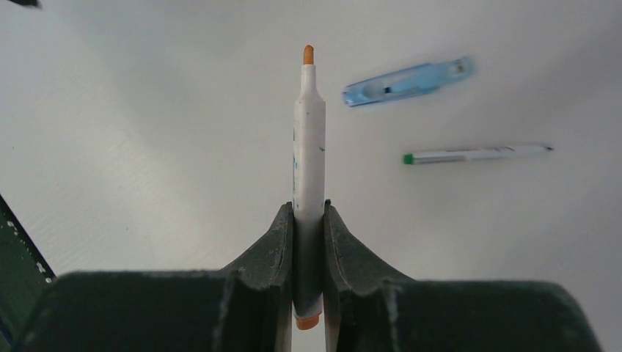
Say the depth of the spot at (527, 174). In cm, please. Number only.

28.8

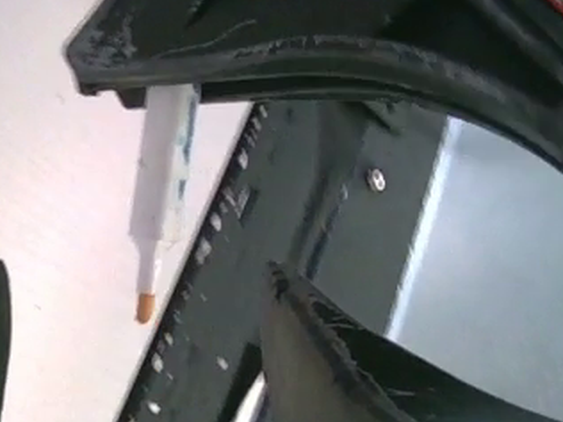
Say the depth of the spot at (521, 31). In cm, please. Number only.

12.6

